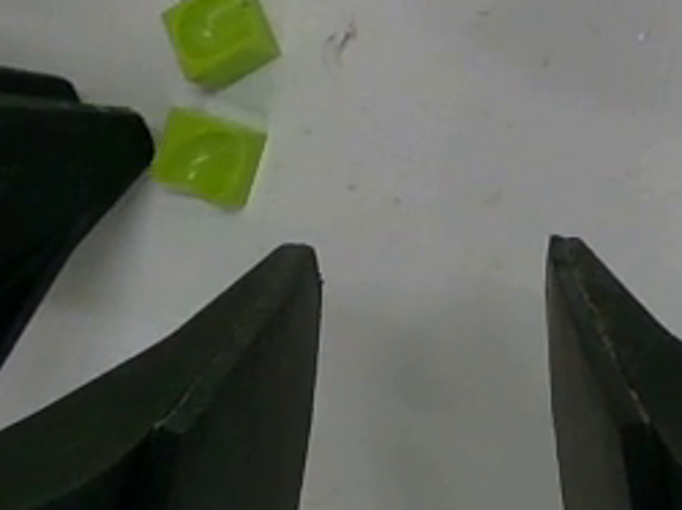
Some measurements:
Q: I'd like the distance from the camera to the glossy lime brick located at (205,159). Round it. Reply in plain English.
A: About 22 cm.
Q: I need the width of the glossy lime brick located at (205,159). Round it. Reply in plain English.
A: Somewhere near 2 cm.
